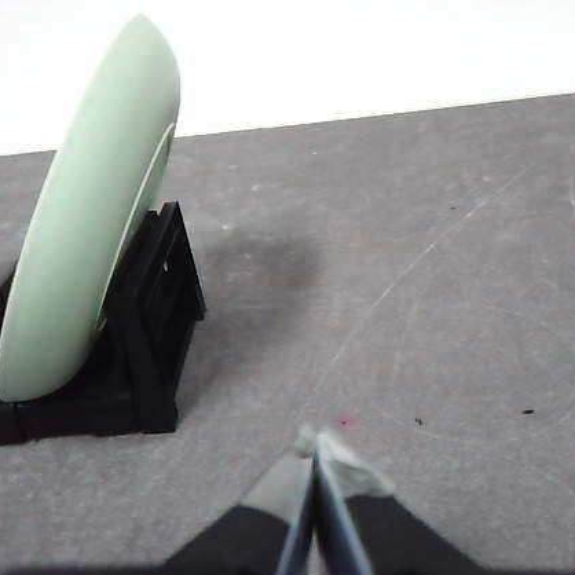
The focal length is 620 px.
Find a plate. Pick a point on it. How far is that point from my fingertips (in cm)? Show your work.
Where the fingertips would meet: pixel (315, 447), depth ~ 13.4 cm
Plate: pixel (107, 165), depth ~ 23.4 cm
Forward = object depth - fingertip depth = 23.4 - 13.4 = 10.0 cm
Right of the fingertips ~ -7.8 cm
Down from the fingertips ~ -8.7 cm
Total distance = sqrt(forward**2 + right**2 + down**2) = sqrt(10.0**2 + (-7.8)**2 + (-8.7)**2) = 15.4 cm
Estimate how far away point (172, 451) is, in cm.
30.4
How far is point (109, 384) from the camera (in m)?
0.310
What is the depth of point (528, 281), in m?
0.394
